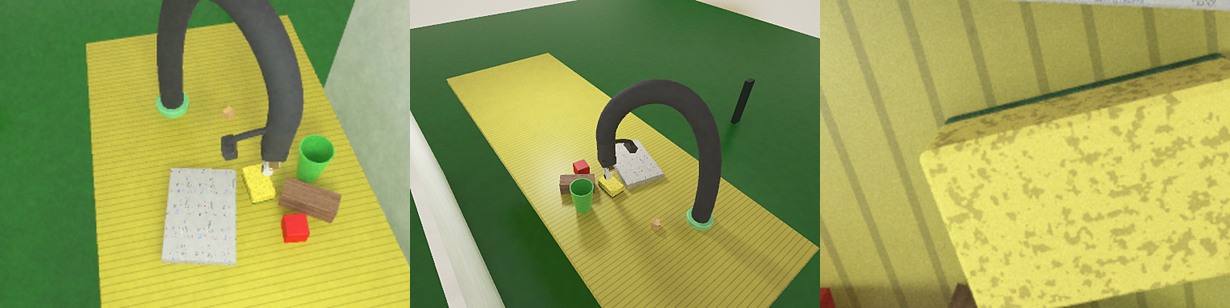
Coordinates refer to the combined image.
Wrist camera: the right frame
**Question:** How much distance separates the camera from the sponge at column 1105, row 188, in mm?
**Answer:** 146 mm.

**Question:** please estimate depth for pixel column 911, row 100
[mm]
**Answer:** 176 mm.

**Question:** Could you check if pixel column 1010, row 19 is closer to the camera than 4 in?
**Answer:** No.

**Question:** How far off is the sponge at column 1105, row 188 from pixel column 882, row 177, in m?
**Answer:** 0.079 m.

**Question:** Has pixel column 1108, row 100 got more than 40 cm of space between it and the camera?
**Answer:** No.

